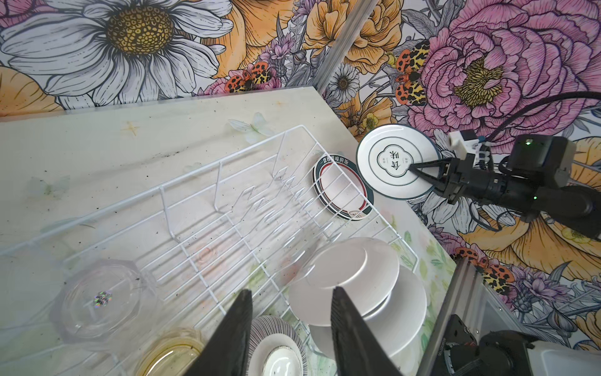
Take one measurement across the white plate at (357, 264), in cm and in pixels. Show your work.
Real span ≈ 16.8 cm
Edges: (288, 297), (398, 262)
Span in pixels = sqrt((398 - 288)^2 + (297 - 262)^2) = 115 px
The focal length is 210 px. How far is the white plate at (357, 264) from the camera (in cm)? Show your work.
Depth = focal length * real span / span in pixels = 210 * 16.8 / 115 = 30.7 cm
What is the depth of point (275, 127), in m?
0.574
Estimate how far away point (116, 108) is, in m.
0.408
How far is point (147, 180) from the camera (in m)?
0.367
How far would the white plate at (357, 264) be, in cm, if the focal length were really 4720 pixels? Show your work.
Depth = focal length * real span / span in pixels = 4720 * 16.8 / 115 = 689.5 cm
